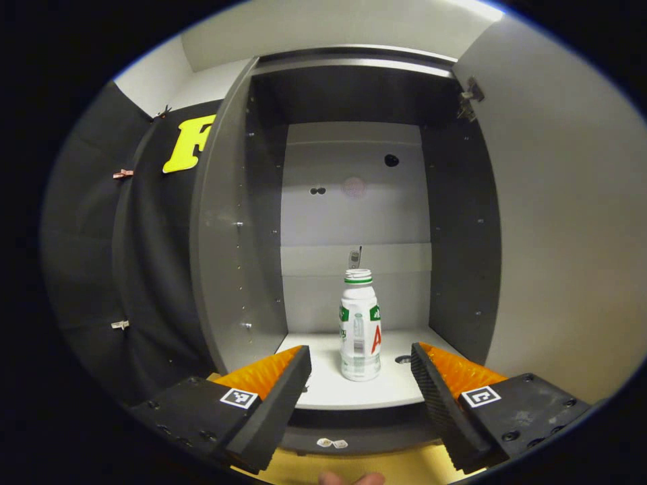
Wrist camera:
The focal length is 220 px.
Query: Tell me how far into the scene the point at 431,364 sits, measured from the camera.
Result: about 9.8 centimeters
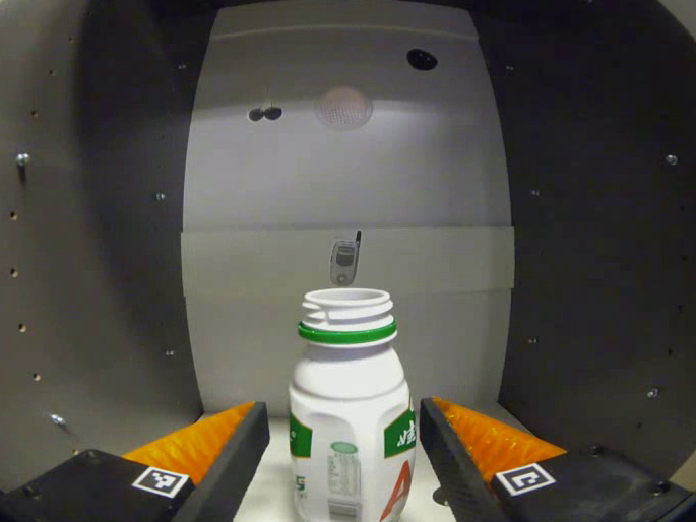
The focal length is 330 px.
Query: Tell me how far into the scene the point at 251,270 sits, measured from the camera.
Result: about 32.6 centimeters
